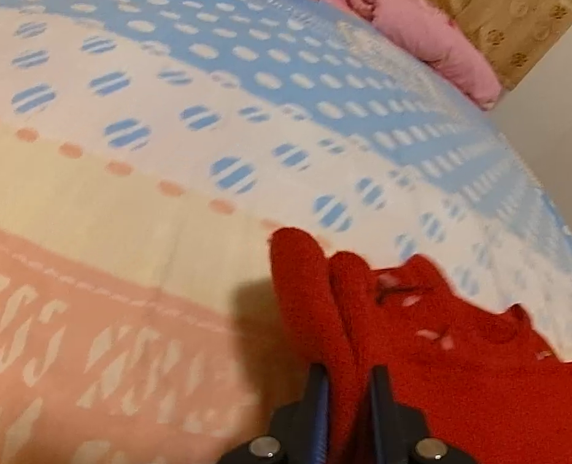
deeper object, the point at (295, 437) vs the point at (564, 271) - The point at (564, 271)
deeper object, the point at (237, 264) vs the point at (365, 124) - The point at (365, 124)
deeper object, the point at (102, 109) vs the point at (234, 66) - The point at (234, 66)
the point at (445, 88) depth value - 919 millimeters
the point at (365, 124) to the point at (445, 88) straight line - 673 millimeters
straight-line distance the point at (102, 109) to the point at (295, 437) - 225 millimeters
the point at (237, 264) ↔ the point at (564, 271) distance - 554 millimeters
